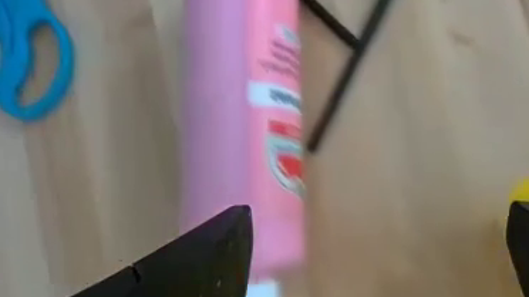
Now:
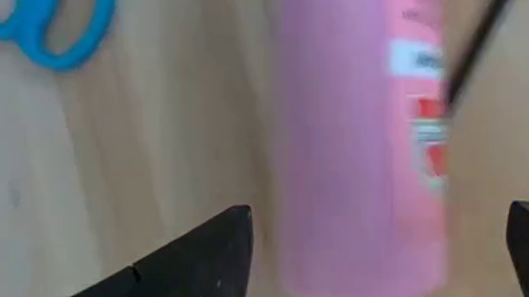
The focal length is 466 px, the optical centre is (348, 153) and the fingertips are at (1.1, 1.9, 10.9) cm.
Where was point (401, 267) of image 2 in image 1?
[264, 241]
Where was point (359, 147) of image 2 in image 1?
[231, 155]
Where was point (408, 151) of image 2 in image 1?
[268, 159]
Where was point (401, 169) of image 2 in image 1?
[263, 172]
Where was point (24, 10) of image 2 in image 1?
[4, 76]
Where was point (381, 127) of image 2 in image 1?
[246, 141]
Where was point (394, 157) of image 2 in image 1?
[257, 163]
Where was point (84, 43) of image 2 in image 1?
[47, 99]
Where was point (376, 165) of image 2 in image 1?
[243, 168]
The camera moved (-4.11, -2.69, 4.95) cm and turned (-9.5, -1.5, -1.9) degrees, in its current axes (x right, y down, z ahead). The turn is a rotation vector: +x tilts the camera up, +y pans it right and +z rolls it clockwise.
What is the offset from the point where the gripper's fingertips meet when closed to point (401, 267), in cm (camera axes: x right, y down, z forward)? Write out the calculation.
In image 1: (264, 241)
Lens distortion: small
Corrected for the turn = (264, 241) rotated by (9.5, 1.5, 1.9) degrees = (276, 160)
Disparity in x = 276 - 401 = -125 px
Pixels from centre = 276 - 348 = -72 px
Depth = (focal length · move right - pixels from centre · move ahead) / disparity = (466 · (-4.11) - (-72) · 4.95) / (-125) = (-1915.26 - (-356.4)) / (-125) = -1558.86 / (-125) = 12.5 cm
Right of the camera = (x - centre x) · depth / focal length = (401 - 348) · 12.5 / 466 = 1.4 cm
Down from the camera = (y - centre y) · depth / focal length = (267 - 153) · 12.5 / 466 = 3.1 cm
Offset = (right, down, depth) - fingertips = (1.4, 3.1, 12.5) - (1.1, 1.9, 10.9) = (0.3, 1.2, 1.6) cm
Between the fingers? maybe
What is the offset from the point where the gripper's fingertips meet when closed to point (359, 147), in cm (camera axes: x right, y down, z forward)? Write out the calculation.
In image 1: (231, 155)
Lens distortion: small
Corrected for the turn = (231, 155) rotated by (9.5, 1.5, 1.9) degrees = (244, 74)
Disparity in x = 244 - 359 = -115 px
Pixels from centre = 244 - 348 = -104 px
Depth = (focal length · move right - pixels from centre · move ahead) / disparity = (466 · (-4.11) - (-104) · 4.95) / (-115) = (-1915.26 - (-514.8)) / (-115) = -1400.46 / (-115) = 12.2 cm
Right of the camera = (x - centre x) · depth / focal length = (359 - 348) · 12.2 / 466 = 0.3 cm
Down from the camera = (y - centre y) · depth / focal length = (147 - 153) · 12.2 / 466 = -0.2 cm
Offset = (right, down, depth) - fingertips = (0.3, -0.2, 12.2) - (1.1, 1.9, 10.9) = (-0.8, -2.1, 1.3) cm
Between the fingers? no
